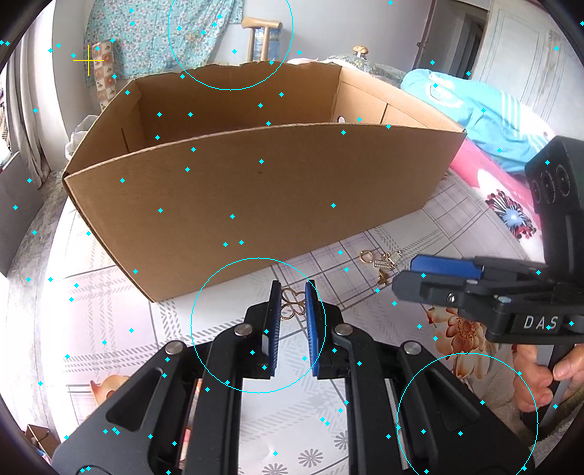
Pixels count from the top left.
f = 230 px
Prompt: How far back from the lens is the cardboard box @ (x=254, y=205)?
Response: 4.2 inches

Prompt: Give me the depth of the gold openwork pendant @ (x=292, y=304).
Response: 5.9 inches

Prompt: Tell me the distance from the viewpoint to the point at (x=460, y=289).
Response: 3.5 inches

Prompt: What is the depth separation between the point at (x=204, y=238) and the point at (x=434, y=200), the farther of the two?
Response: 5.7 inches

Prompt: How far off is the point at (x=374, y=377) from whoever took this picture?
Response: 2.1 inches

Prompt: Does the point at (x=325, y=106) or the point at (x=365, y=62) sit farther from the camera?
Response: the point at (x=365, y=62)

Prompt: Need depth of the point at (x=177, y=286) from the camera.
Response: 5.1 inches

